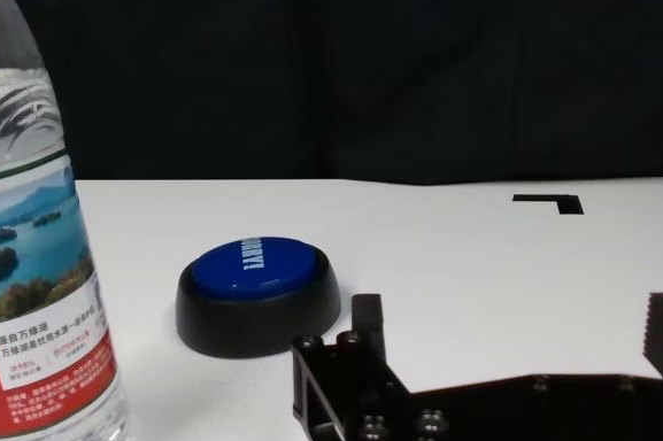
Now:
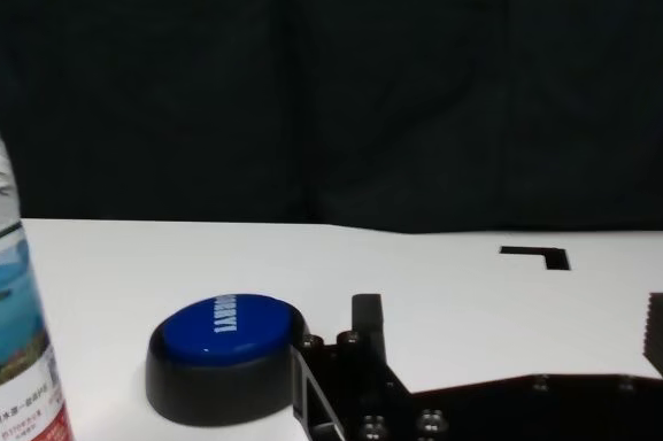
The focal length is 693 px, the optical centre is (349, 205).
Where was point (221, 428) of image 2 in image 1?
[251, 360]
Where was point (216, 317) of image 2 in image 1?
[244, 256]
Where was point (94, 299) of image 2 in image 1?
[116, 249]
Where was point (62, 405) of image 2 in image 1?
[107, 329]
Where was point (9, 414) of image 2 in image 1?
[60, 332]
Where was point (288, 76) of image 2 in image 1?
[299, 30]
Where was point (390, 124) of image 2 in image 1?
[401, 76]
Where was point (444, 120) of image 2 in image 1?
[454, 70]
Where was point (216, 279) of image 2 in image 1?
[234, 230]
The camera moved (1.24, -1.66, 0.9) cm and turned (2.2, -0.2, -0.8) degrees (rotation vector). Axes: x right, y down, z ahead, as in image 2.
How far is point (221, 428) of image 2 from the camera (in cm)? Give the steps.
Match in image 1: (251, 360)
Lens distortion: small
Corrected for the turn = (251, 360) rotated by (-2.2, 0.2, 0.8) degrees = (250, 387)
Disparity in y = 387 - 428 = -41 px
Pixels from centre = 387 - 205 = 182 px
Depth = (focal length × move down - pixels from centre × move ahead) / disparity = (693 × (-1.66) - 182 × 0.9) / (-41) = (-1150.38 - 163.8) / (-41) = -1314.18 / (-41) = 32.1 cm
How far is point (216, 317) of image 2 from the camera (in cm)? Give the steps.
Match in image 1: (244, 256)
Lens distortion: small
Corrected for the turn = (244, 256) rotated by (-2.2, 0.2, 0.8) degrees = (245, 281)
Disparity in y = 281 - 317 = -36 px
Pixels from centre = 281 - 205 = 76 px
Depth = (focal length × move down - pixels from centre × move ahead) / disparity = (693 × (-1.66) - 76 × 0.9) / (-36) = (-1150.38 - 68.4) / (-36) = -1218.78 / (-36) = 33.9 cm
